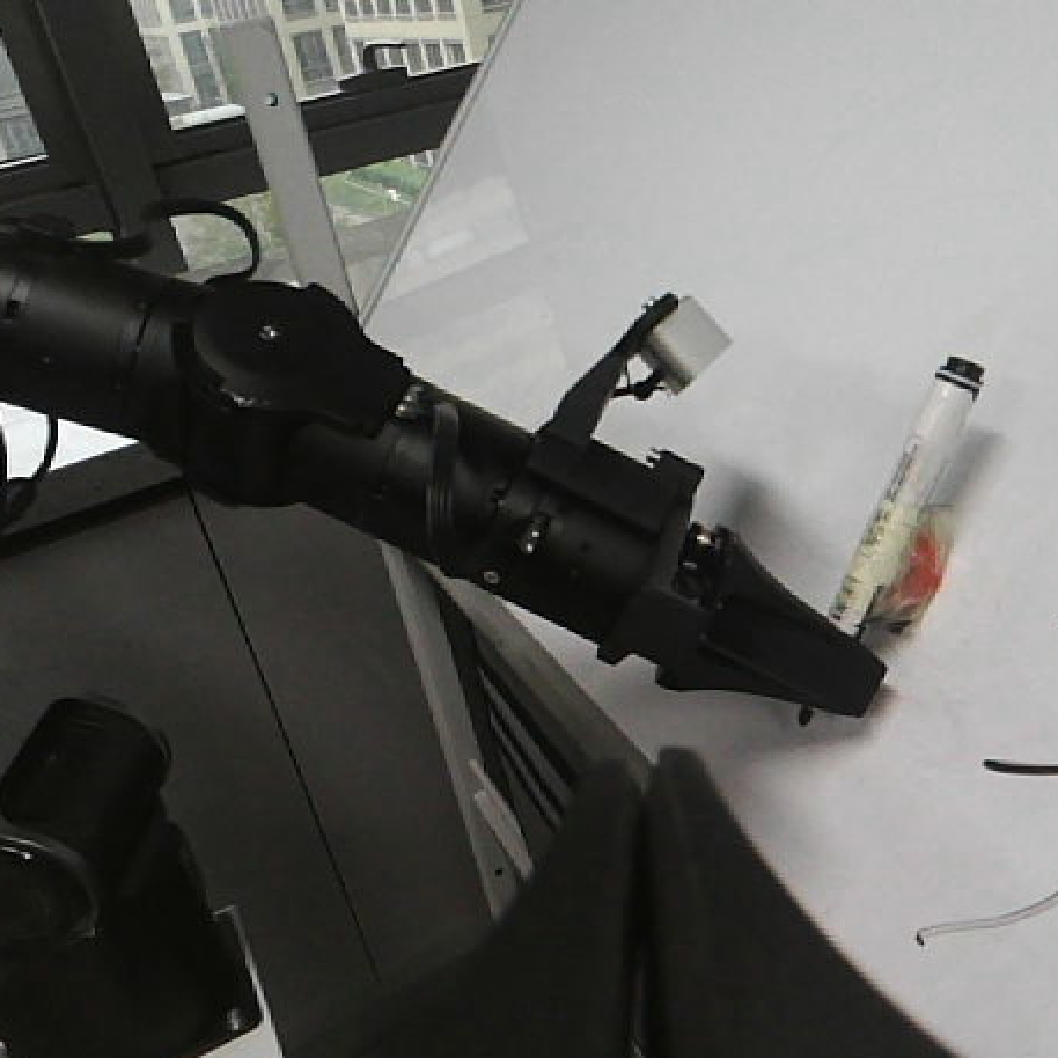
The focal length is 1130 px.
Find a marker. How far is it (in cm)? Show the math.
Pixel: (880, 561)
Edge pixels: (848, 633), (968, 362)
Span in pixels = √((968 − 848)² + (633 − 362)²) = 296 px
Physical span ≈ 10.0 cm
Depth = focal length × physical span / span in pixels = 1130 × 10.0 / 296 = 38.2 cm
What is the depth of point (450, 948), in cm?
139.4
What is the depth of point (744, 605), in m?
0.373
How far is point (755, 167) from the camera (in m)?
0.554
